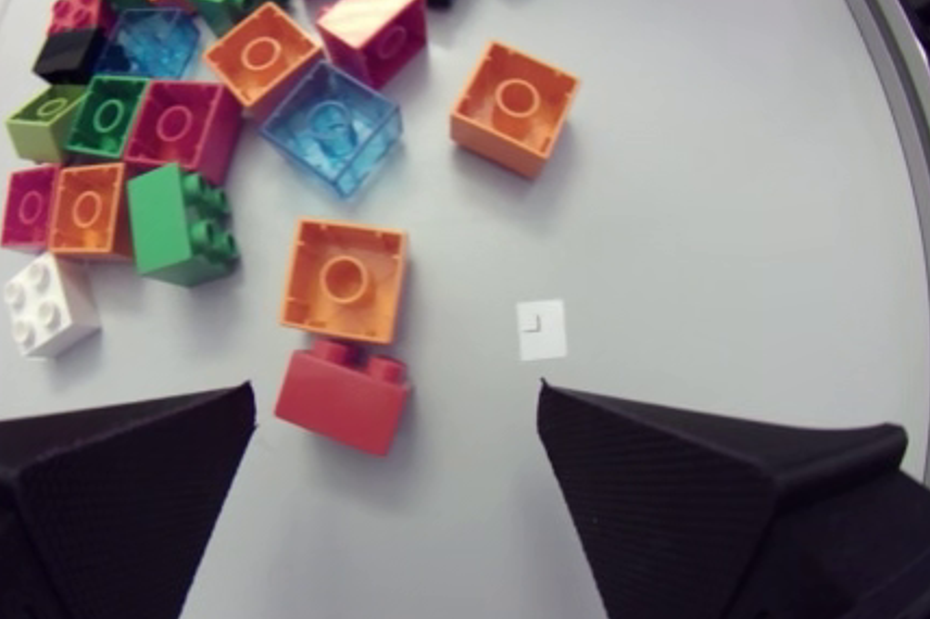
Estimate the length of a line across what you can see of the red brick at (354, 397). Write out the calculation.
Real span ≈ 3.2 cm
Endpoints: (285, 372), (402, 414)
Span in pixels = √((402 - 285)² + (414 - 372)²) = 124 px
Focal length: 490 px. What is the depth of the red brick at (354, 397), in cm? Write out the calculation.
Distance = focal length · real span / span in pixels = 490 · 3.2 / 124 = 12.6 cm
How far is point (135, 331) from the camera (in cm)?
16.3
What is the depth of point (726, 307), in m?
0.145
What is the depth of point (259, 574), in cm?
14.6
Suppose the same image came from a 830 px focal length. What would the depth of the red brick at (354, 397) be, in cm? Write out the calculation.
Distance = focal length · real span / span in pixels = 830 · 3.2 / 124 = 21.4 cm
